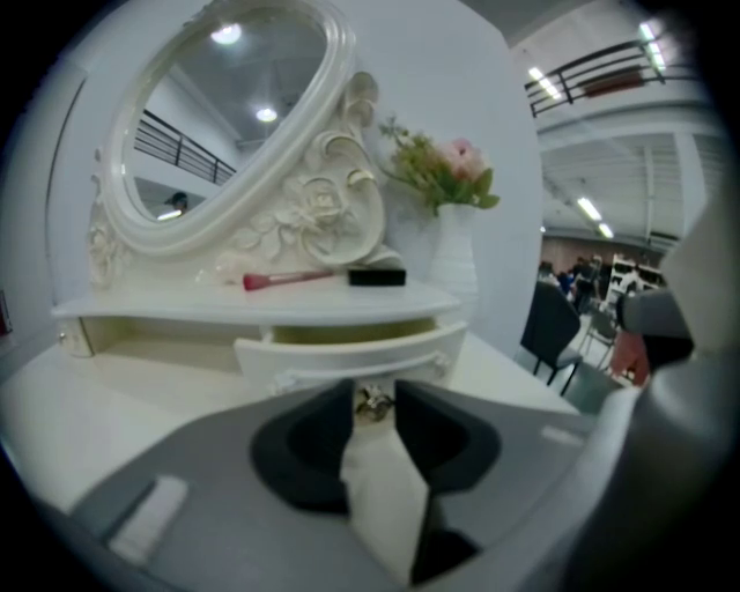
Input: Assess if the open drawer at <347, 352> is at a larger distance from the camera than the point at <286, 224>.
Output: no
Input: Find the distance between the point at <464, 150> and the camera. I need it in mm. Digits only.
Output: 217
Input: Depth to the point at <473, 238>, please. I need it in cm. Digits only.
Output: 34.6
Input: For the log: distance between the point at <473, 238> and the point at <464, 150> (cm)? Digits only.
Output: 18.6
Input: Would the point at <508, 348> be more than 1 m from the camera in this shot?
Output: no
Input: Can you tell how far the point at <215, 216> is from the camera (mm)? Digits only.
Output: 171
